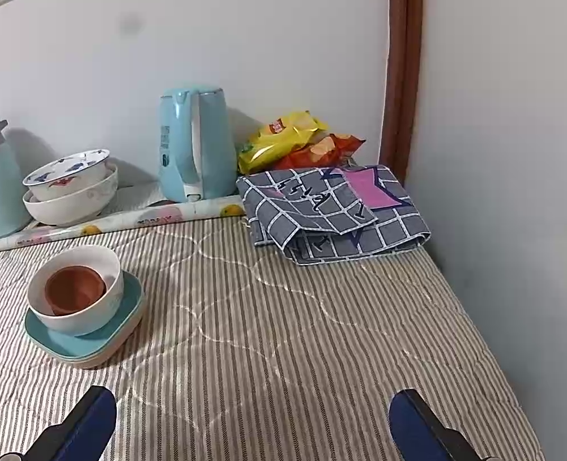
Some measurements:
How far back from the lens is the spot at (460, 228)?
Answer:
608 millimeters.
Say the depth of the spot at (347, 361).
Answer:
354 millimeters.
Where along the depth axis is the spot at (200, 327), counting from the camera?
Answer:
390 millimeters.
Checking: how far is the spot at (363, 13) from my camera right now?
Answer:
634 millimeters.
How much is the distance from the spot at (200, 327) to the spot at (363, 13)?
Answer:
692 millimeters.
